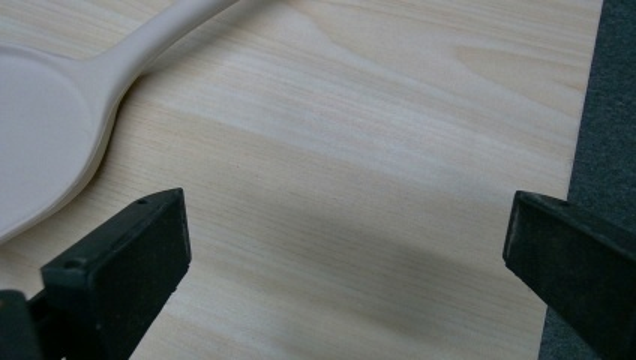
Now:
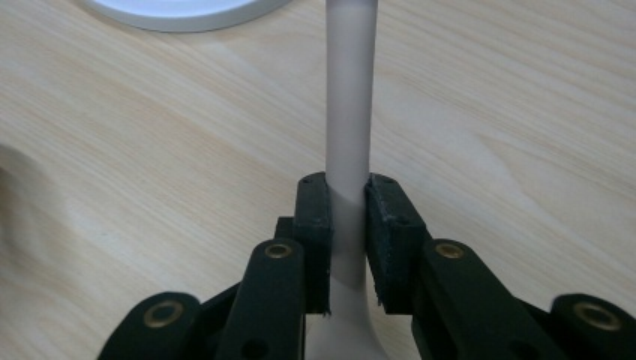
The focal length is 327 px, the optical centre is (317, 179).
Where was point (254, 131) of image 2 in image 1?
[42, 45]
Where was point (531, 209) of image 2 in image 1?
[340, 56]
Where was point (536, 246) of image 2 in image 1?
[349, 92]
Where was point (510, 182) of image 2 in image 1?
[315, 35]
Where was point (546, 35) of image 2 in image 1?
out of view
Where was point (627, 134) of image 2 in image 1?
out of view
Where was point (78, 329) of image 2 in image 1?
out of view
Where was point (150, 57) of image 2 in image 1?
out of view
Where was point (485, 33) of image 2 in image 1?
out of view
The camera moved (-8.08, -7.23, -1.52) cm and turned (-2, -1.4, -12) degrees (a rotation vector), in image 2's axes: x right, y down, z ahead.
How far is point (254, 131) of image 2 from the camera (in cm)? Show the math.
Match in image 1: (42, 45)
Lens distortion: small
Without the rotation = (42, 45) rotated by (2, 1.4, 12) degrees = (85, -20)
Disparity in x = 85 - 254 = -169 px
Pixels from centre = 85 - 317 = -232 px
Depth = (focal length * move right - pixels from centre * move ahead) / disparity = (327 * (-8.08) - (-232) * (-1.52)) / (-169) = (-2642.16 - 352.64) / (-169) = -2994.8 / (-169) = 17.7 cm
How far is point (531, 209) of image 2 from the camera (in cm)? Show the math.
Match in image 1: (340, 56)
Lens distortion: small
Without the rotation = (340, 56) rotated by (2, 1.4, 12) degrees = (375, 51)
Disparity in y = 51 - 209 = -158 px
Pixels from centre = 51 - 179 = -128 px
Depth = (focal length * move down - pixels from centre * move ahead) / disparity = (327 * (-7.23) - (-128) * (-1.52)) / (-158) = (-2364.21 - 194.56) / (-158) = -2558.77 / (-158) = 16.2 cm
